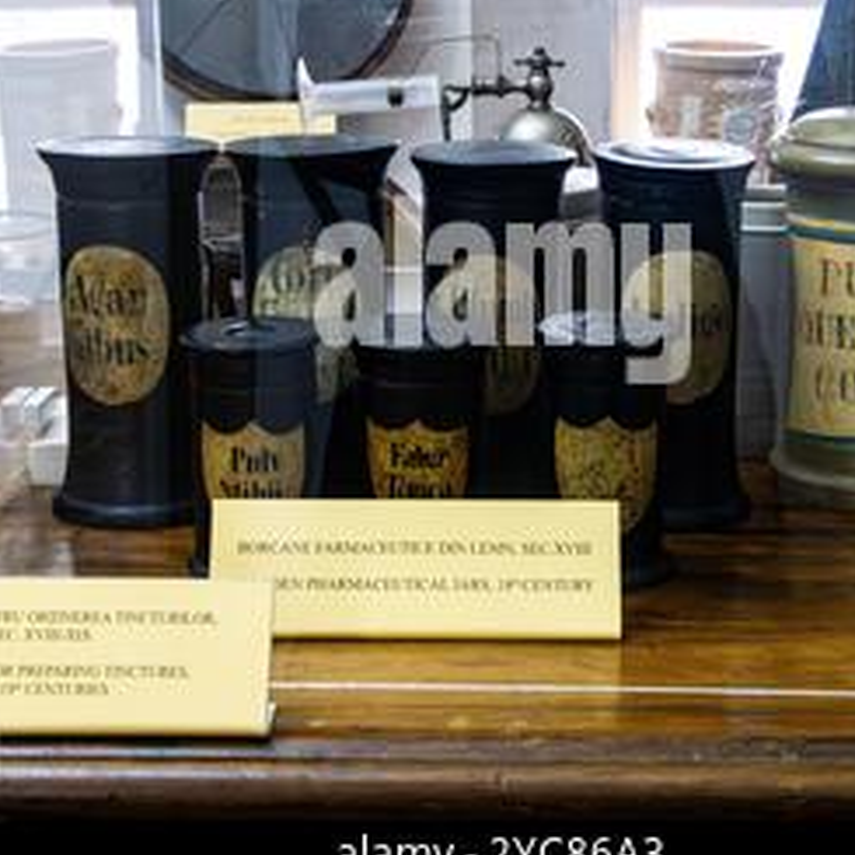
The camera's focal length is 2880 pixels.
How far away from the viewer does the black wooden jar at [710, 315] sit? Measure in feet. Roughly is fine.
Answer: 4
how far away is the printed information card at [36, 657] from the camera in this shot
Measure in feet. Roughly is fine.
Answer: 4
